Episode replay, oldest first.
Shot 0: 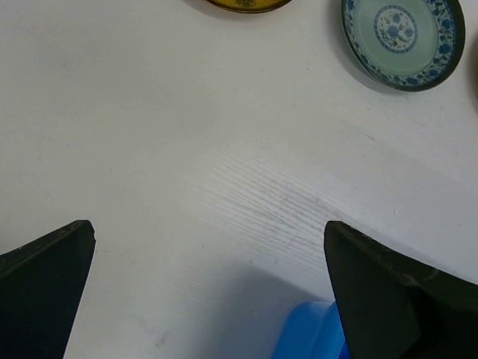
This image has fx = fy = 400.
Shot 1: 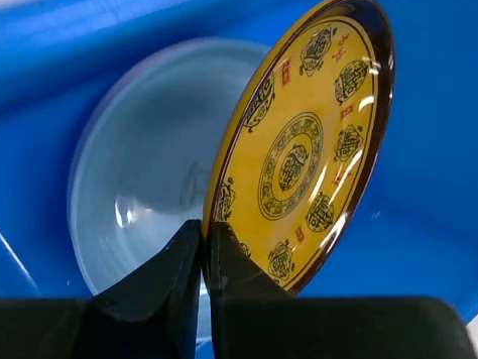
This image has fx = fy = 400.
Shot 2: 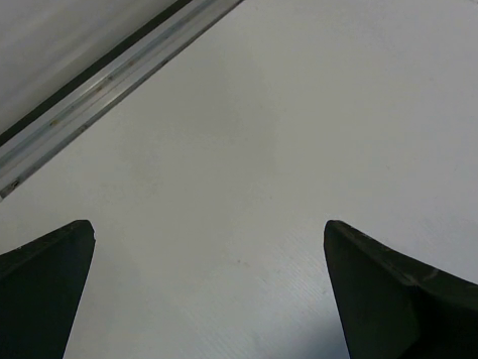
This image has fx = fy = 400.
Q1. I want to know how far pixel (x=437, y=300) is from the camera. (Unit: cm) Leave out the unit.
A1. 7.6

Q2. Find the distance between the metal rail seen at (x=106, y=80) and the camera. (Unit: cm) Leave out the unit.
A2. 40.9

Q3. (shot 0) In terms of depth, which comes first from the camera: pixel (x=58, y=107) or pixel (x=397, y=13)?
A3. pixel (x=58, y=107)

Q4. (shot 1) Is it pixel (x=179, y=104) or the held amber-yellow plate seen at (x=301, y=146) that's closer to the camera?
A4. held amber-yellow plate seen at (x=301, y=146)

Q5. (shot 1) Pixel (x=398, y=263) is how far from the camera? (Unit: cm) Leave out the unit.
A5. 35.7

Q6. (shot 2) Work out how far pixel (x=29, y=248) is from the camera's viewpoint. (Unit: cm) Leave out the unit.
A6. 10.8

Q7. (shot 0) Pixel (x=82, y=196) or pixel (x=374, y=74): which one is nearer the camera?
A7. pixel (x=82, y=196)

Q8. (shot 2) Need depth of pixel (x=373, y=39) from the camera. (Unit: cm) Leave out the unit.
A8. 46.0

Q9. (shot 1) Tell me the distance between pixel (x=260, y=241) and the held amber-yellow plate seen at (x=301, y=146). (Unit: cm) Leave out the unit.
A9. 5.0

